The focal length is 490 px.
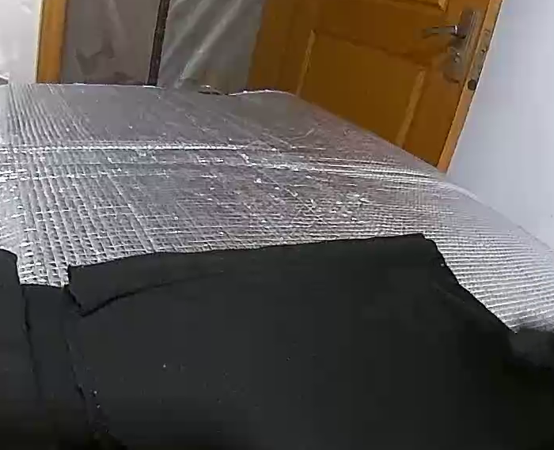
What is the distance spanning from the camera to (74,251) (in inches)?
8.55

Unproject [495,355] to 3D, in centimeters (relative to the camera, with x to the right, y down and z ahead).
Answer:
(11.1, 5.8, 22.0)

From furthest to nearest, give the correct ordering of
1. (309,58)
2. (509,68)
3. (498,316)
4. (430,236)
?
(309,58) → (509,68) → (430,236) → (498,316)

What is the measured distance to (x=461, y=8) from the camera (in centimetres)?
100.9

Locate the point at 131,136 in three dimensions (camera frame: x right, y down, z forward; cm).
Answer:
(-12.1, -8.1, 40.4)

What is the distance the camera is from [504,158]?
1.108 meters

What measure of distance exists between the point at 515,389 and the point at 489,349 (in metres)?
0.026

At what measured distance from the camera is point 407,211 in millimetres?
388

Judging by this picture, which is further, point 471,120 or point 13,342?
point 471,120

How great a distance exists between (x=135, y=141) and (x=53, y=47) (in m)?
1.104

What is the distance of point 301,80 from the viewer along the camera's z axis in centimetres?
159.3

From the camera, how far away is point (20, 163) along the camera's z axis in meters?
0.309

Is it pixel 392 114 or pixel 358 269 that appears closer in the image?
pixel 358 269

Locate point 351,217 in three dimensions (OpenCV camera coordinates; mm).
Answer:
(52, -7, 338)

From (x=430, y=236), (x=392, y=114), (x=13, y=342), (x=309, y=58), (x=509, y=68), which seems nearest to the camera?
(x=13, y=342)

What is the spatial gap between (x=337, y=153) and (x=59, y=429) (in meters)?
0.422

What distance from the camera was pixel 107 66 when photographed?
161.6cm

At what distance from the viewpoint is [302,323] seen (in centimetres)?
19.6

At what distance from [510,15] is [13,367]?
50.98 inches

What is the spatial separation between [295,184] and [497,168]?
36.66 inches

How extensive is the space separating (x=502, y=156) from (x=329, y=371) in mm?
1106

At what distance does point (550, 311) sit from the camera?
30.1 centimetres

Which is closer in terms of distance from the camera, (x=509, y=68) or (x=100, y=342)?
(x=100, y=342)
